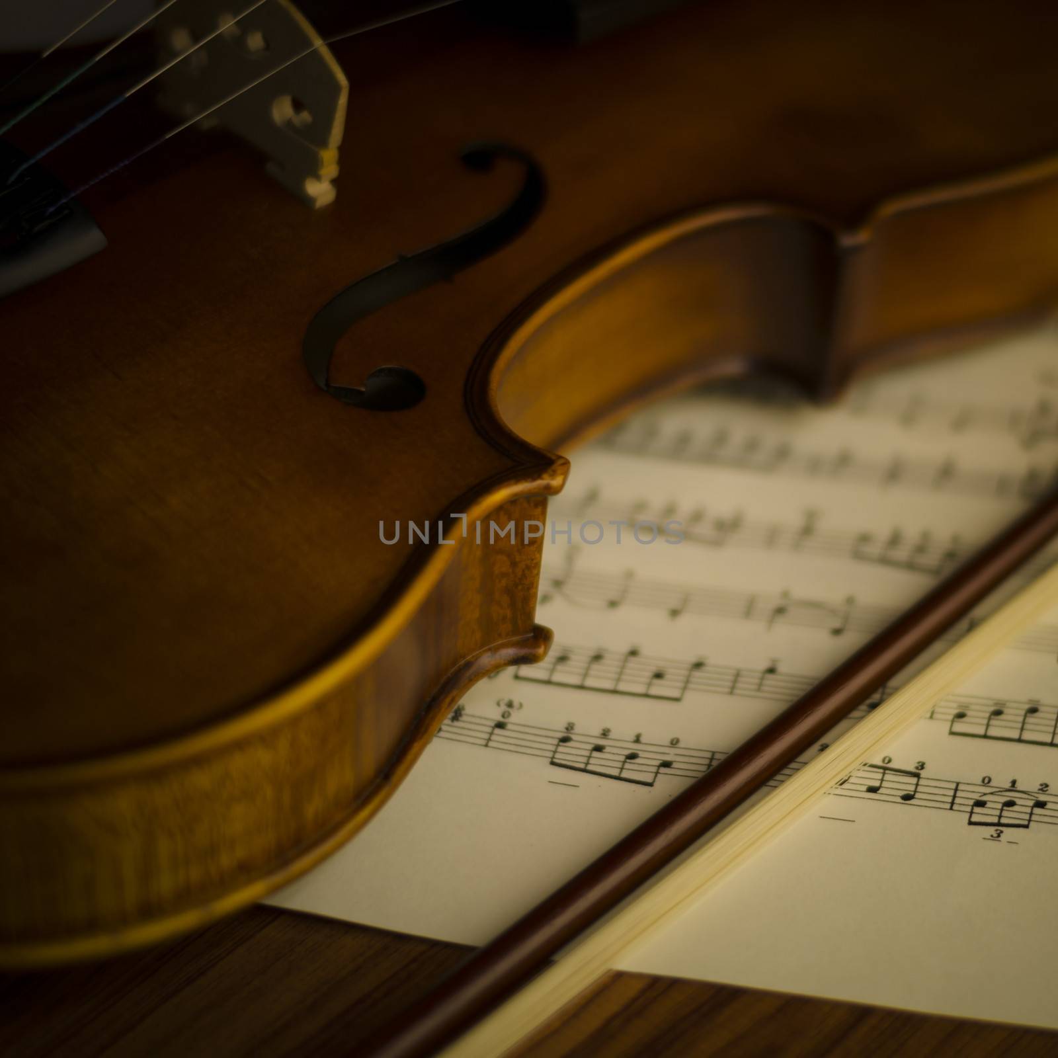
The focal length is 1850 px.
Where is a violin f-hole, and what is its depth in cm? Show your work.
Location: (414, 280)
Opposite edges: (325, 391), (532, 160)
Size in the image = sqrt((532 - 325)^2 + (391 - 160)^2) = 310 px
Physical size: about 6.8 cm
Depth = focal length * physical size / size in the image = 1850 * 6.8 / 310 = 40.6 cm
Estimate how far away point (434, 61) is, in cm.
47.5
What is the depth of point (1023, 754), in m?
0.409
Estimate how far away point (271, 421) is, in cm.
36.6
